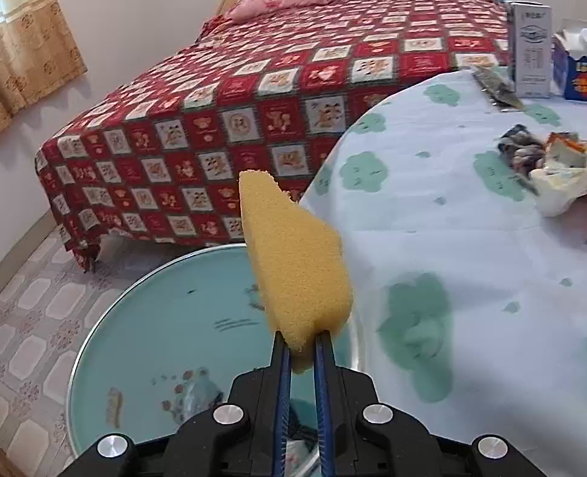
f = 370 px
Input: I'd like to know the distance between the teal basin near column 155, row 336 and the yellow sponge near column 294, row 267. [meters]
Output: 0.247 m
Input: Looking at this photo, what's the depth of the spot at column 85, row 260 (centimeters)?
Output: 138.1 cm
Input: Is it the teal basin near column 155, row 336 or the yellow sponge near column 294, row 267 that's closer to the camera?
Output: the yellow sponge
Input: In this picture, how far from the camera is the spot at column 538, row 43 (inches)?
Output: 13.8 in
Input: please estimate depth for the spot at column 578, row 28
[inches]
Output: 12.6 in
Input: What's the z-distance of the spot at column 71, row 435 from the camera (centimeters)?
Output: 19.4 cm
